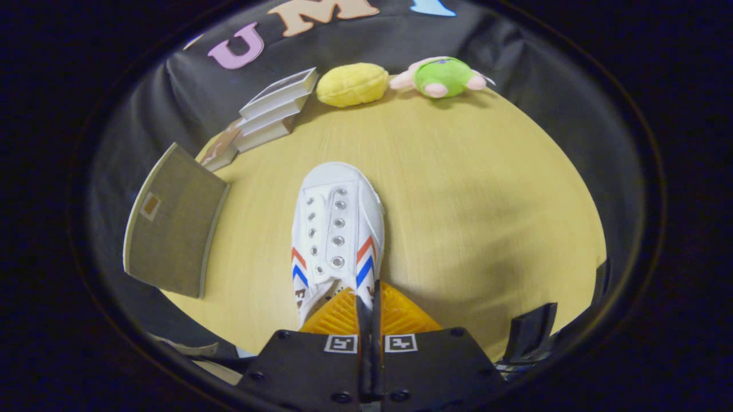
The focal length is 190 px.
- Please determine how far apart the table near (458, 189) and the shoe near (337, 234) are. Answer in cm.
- roughly 15.6 centimetres
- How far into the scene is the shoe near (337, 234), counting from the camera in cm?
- Maybe 15.3 centimetres.
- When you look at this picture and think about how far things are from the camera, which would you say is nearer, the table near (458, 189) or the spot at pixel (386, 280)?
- The spot at pixel (386, 280) is nearer the lens.
